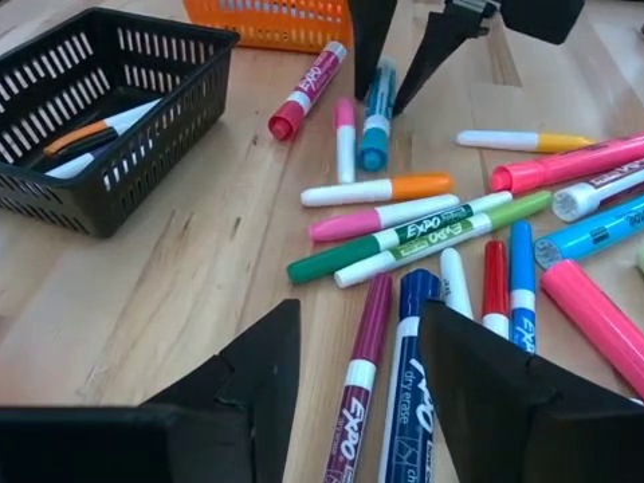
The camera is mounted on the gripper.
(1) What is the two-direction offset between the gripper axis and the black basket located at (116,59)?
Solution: left 0.156 m, then up 0.075 m
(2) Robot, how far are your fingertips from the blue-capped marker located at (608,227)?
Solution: 0.176 m
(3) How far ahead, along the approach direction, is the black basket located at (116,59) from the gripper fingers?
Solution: 0.230 m
